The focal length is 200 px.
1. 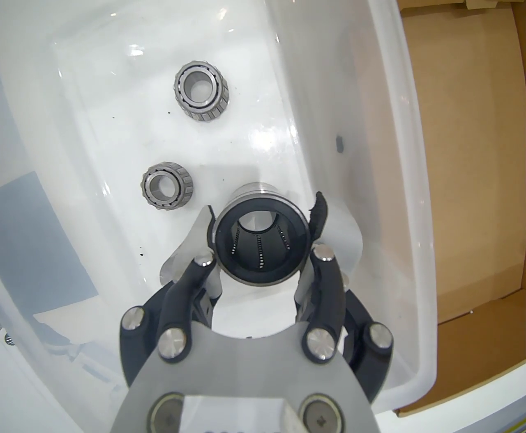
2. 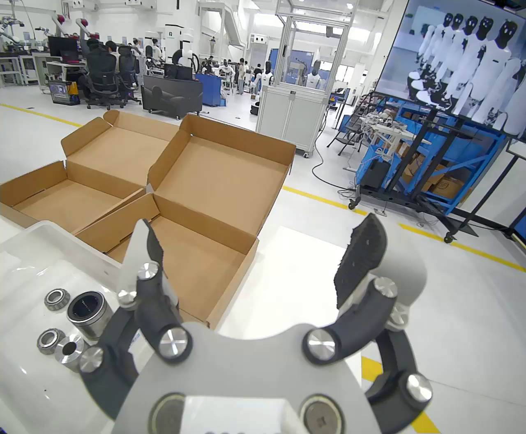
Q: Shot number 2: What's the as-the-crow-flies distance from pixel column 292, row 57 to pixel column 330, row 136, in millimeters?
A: 1985 mm.
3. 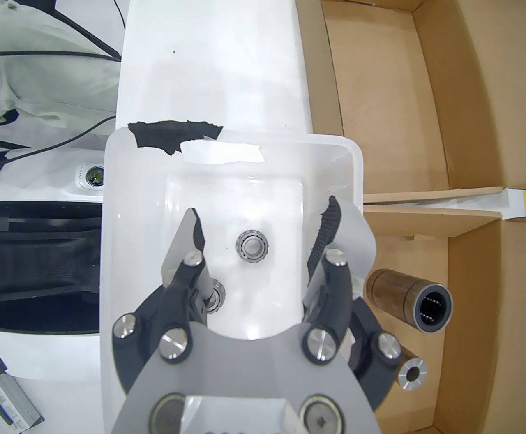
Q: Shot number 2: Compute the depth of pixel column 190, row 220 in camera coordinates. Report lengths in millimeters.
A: 508 mm.
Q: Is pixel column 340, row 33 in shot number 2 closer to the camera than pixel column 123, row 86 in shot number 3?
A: Nope.
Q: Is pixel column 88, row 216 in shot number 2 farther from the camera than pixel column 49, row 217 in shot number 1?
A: Yep.
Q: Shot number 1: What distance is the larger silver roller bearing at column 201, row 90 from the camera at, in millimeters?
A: 143 mm.
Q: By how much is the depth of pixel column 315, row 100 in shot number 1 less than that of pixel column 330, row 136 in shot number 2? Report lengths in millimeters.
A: 4077 mm.
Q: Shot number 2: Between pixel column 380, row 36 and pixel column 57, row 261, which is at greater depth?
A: Pixel column 380, row 36.
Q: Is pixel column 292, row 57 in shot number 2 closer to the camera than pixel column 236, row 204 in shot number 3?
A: Nope.
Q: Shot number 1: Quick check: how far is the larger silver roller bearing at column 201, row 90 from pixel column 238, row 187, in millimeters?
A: 77 mm.
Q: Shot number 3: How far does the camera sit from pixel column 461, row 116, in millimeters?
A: 240 mm.
